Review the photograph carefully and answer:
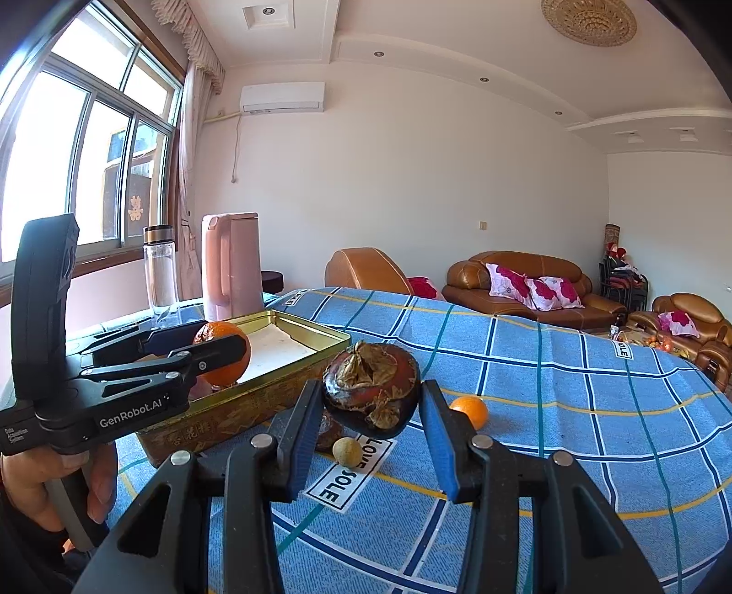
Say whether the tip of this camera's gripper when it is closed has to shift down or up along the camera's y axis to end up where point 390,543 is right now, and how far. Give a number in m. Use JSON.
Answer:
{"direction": "down", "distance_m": 0.115}

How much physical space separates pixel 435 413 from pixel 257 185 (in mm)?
2734

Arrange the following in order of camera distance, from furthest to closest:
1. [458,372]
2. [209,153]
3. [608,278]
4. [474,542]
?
[608,278]
[209,153]
[458,372]
[474,542]

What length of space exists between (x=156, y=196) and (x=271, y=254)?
1256 mm

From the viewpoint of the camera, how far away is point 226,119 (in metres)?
1.982

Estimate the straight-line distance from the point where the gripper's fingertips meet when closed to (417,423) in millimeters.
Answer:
169

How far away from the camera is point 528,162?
262.1 centimetres

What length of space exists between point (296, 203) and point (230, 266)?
217.6cm

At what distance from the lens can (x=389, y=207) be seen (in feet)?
8.400

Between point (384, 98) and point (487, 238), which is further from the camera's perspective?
point (487, 238)

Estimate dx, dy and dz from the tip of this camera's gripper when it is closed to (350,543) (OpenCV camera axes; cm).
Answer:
(-1.3, 11.4, 0.9)

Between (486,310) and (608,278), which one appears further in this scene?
(608,278)

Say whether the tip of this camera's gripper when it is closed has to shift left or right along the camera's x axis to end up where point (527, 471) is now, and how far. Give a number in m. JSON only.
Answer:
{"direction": "right", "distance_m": 0.044}

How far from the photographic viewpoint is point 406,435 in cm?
25.4

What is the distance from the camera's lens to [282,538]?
0.136m

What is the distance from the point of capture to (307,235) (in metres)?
2.514

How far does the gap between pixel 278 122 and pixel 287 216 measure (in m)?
0.974

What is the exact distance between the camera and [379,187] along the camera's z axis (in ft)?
8.165

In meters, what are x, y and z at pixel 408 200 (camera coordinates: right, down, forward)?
(0.383, -1.111, 2.570)

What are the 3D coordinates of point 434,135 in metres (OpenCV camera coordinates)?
(0.669, -1.841, 2.399)

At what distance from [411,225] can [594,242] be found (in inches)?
115.47

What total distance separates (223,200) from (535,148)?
358.3 centimetres

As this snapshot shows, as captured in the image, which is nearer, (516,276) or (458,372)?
(458,372)

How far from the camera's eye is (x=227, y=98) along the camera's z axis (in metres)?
1.887

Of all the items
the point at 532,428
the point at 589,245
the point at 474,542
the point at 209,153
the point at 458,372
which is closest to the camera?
the point at 474,542

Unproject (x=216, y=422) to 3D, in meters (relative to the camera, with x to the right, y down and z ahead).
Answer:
(-0.141, 0.099, 0.217)

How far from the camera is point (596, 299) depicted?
99.20 inches
